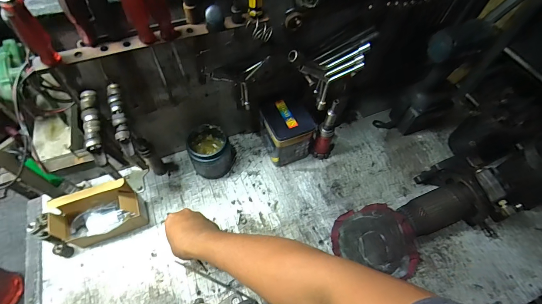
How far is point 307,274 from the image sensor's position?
34.3 centimetres

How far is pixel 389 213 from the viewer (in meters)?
0.600

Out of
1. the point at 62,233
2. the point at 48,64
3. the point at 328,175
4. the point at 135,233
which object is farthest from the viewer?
the point at 328,175

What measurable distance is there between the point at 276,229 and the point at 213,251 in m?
0.214

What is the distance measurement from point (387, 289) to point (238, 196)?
415 millimetres

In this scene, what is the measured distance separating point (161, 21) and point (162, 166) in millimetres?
372

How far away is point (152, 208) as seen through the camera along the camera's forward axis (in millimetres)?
642

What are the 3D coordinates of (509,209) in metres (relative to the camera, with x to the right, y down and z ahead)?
(0.494, 0.119, 0.599)

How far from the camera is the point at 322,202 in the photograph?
662 mm

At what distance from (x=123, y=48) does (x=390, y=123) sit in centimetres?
63.5

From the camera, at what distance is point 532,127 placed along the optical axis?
598 millimetres

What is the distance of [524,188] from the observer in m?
0.750

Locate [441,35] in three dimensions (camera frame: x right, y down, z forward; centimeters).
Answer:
(30.6, -21.0, 51.9)

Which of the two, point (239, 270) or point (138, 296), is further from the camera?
point (138, 296)

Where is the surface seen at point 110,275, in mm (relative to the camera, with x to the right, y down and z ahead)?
(-318, 244, 572)

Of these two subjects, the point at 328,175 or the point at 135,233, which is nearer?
the point at 135,233

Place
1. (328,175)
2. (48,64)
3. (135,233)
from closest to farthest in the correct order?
(48,64) → (135,233) → (328,175)

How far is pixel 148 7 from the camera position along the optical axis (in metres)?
0.371

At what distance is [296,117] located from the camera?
2.065 ft

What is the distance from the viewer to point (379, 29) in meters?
0.572

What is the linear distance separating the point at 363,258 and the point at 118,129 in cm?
51.4

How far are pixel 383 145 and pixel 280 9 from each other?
0.437m

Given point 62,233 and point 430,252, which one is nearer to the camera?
point 62,233
